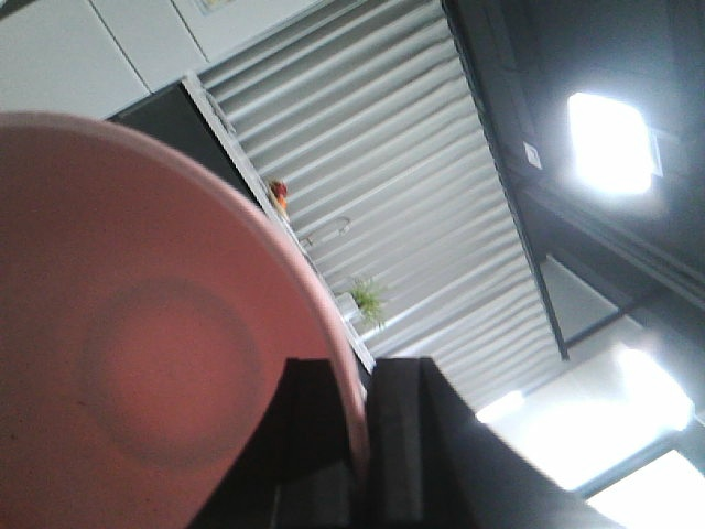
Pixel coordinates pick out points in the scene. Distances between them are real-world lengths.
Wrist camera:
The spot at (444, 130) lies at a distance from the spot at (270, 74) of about 143cm.
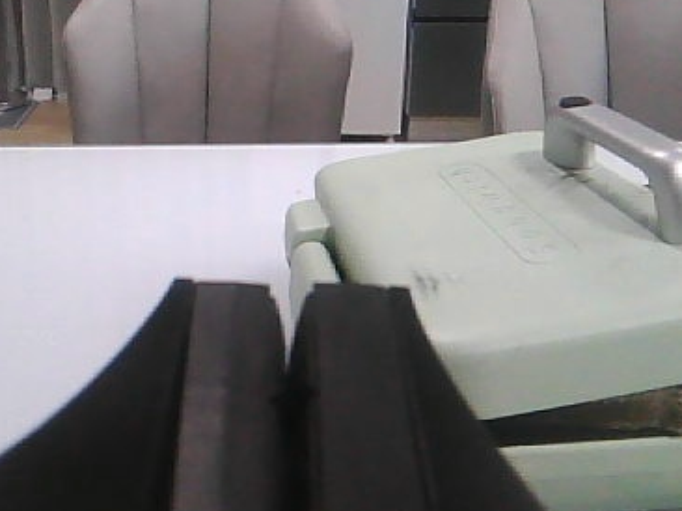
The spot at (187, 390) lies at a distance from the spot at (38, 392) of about 44cm.
